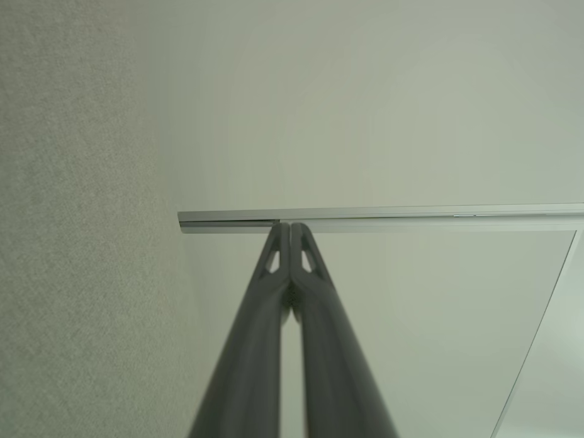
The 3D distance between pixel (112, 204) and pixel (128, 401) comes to 6.8 inches.
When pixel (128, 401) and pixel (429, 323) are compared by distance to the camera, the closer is pixel (128, 401).
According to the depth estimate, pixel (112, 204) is 10.3 inches from the camera.
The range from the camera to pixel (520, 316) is 34.5 inches.
